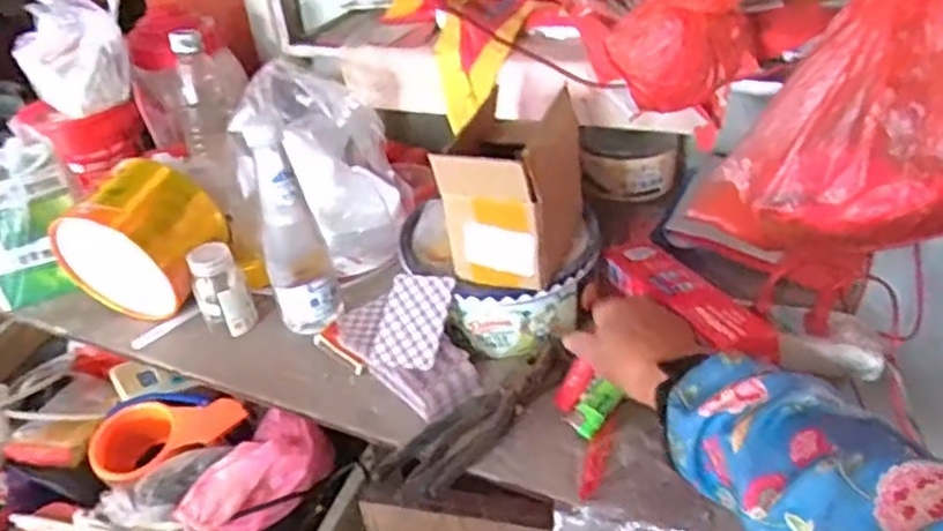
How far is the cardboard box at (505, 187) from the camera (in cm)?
64.2
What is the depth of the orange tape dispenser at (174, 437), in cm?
68.5
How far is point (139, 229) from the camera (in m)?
0.697
